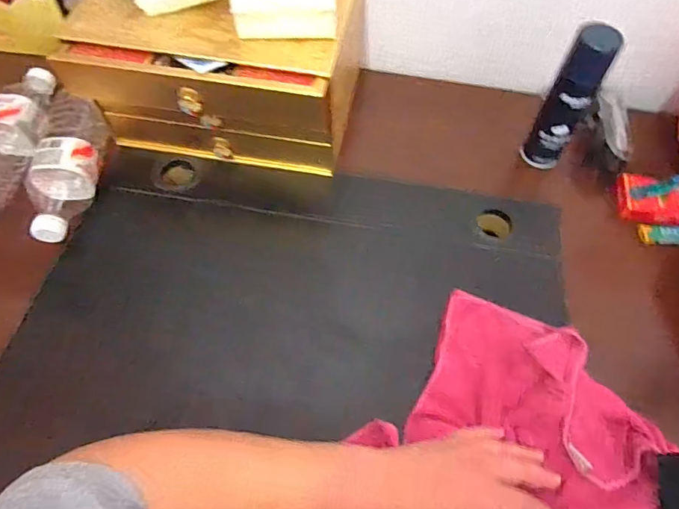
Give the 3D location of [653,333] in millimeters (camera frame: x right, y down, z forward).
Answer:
(386, 97, 553)

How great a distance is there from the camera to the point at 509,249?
0.58 metres

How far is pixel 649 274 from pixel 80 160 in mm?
730

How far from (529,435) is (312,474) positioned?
22.9cm

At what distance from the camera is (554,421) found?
17.95 inches

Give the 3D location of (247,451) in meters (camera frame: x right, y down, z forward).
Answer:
(-0.068, 0.148, 0.359)

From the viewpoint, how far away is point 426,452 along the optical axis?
0.37 m

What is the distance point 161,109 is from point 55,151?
132 mm

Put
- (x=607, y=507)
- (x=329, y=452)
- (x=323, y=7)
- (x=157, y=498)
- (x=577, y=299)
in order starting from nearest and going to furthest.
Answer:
(x=157, y=498), (x=329, y=452), (x=607, y=507), (x=323, y=7), (x=577, y=299)

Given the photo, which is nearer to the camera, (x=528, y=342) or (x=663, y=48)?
(x=528, y=342)

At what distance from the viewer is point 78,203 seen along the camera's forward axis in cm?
58.5

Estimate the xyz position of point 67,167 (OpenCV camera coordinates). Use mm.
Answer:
(-319, -103, 570)

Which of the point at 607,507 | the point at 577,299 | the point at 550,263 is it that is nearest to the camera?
the point at 607,507

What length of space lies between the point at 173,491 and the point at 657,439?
0.43 meters

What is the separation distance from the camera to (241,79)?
0.51 metres

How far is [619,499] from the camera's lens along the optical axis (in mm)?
419

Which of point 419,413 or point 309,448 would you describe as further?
point 419,413

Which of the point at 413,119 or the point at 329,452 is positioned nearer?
the point at 329,452

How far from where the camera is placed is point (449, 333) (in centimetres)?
50.2

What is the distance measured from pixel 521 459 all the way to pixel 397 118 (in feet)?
1.94

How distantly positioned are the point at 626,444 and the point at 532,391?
0.10 m

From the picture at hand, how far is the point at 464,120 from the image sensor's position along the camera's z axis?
0.81 meters

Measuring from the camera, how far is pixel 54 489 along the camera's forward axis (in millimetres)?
288
